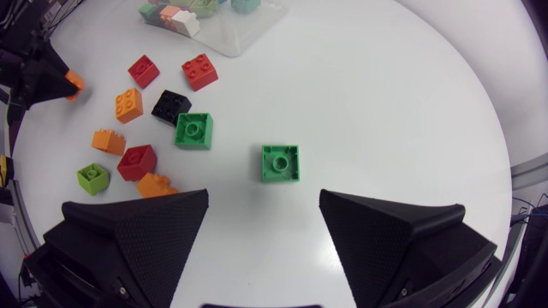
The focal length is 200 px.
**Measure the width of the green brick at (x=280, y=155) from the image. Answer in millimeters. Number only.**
32

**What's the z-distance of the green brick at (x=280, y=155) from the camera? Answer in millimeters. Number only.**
169

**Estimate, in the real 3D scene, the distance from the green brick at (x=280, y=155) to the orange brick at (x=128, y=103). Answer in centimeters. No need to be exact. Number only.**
18

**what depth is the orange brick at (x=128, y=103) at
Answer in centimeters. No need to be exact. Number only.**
18

